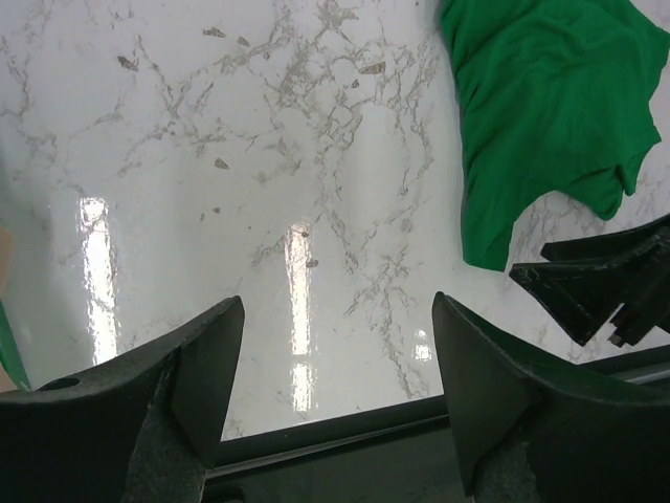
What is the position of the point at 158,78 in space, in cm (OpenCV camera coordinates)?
(-12.4, -11.9, 27.8)

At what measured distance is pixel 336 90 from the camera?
327 millimetres

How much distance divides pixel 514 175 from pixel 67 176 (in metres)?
0.363

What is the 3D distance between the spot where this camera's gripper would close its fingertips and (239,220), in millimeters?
182

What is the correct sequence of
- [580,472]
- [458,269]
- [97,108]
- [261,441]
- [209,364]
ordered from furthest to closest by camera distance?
1. [458,269]
2. [261,441]
3. [97,108]
4. [209,364]
5. [580,472]

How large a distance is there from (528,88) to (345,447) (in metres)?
0.353

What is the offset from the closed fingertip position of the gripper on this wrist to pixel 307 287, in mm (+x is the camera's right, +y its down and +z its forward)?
(-26, 10, 187)

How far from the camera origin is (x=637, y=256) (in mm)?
261

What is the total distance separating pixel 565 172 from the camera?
41.6 cm

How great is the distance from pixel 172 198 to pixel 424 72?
9.26 inches

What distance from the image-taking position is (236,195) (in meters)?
0.306

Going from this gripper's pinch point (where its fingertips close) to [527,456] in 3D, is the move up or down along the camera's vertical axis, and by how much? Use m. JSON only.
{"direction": "down", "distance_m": 0.018}

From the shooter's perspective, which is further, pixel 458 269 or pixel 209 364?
pixel 458 269

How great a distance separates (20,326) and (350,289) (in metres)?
0.234

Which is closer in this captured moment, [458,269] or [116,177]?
[116,177]

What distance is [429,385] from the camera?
1.304ft

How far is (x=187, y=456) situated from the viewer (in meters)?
0.095

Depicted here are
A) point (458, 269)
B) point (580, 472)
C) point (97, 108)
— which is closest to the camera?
point (580, 472)

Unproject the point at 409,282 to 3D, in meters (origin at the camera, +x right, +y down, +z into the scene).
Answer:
(0.063, 0.027, 0.375)

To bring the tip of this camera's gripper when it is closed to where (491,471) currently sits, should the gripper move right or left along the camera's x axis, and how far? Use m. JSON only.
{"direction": "right", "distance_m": 0.036}

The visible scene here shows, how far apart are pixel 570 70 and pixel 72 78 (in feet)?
1.345

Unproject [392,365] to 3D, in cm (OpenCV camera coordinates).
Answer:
(4.7, 10.3, 37.8)

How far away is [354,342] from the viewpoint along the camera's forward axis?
36.0cm

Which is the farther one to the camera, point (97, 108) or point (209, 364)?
point (97, 108)

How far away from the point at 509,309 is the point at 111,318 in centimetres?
36.4

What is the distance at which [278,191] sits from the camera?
0.318 m

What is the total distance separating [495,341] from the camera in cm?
9.8
